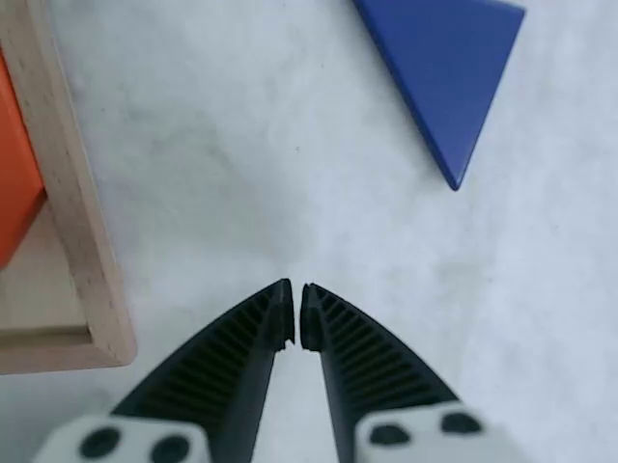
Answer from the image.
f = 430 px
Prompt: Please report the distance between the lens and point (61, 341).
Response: I'd estimate 14.0 cm.

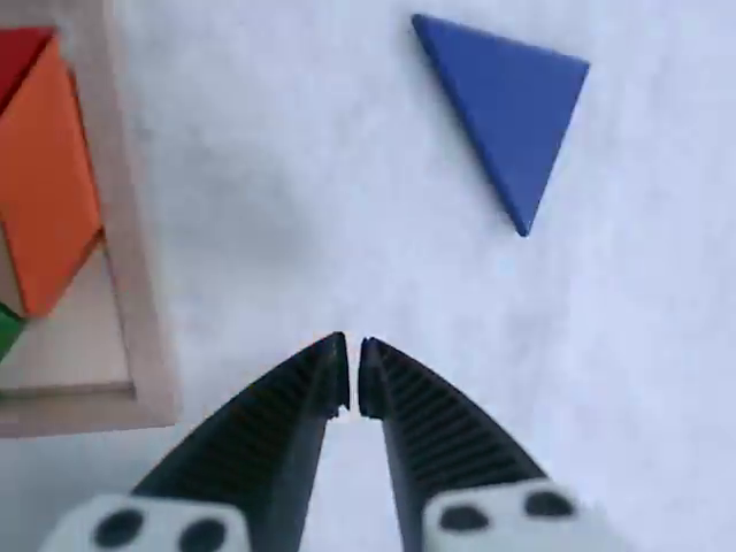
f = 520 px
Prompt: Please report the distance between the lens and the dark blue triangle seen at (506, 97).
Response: I'd estimate 13.3 cm.

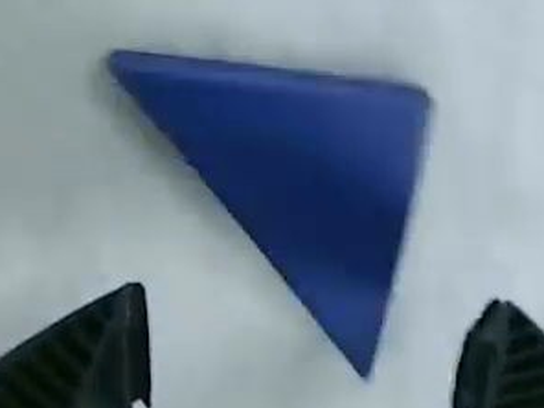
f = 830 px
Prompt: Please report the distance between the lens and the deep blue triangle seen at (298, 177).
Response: I'd estimate 12.3 cm.

